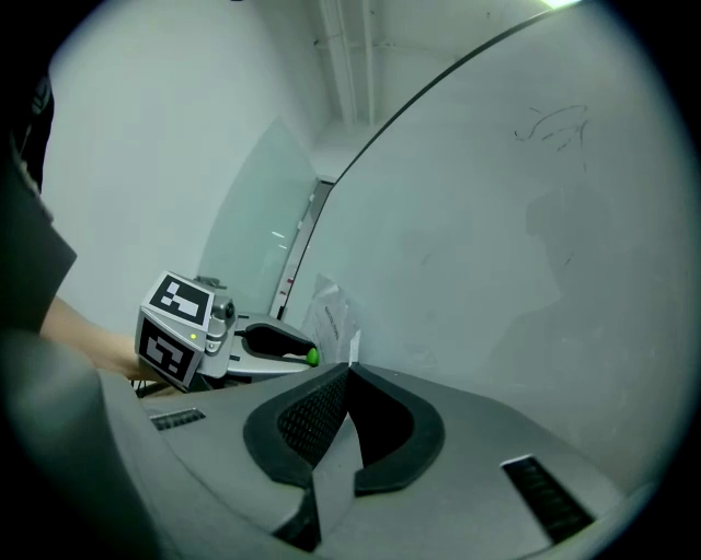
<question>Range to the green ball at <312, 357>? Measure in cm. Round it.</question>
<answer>19</answer>
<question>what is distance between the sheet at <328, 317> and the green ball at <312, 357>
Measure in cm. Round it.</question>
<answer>5</answer>
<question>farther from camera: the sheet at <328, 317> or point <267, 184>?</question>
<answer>point <267, 184></answer>
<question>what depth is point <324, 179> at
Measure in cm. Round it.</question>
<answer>172</answer>
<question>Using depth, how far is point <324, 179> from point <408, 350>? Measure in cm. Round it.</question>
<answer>204</answer>
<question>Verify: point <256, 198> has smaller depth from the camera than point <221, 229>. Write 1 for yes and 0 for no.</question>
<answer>0</answer>
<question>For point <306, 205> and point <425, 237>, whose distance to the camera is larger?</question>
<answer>point <306, 205></answer>
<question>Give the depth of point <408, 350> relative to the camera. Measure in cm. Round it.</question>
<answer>9</answer>
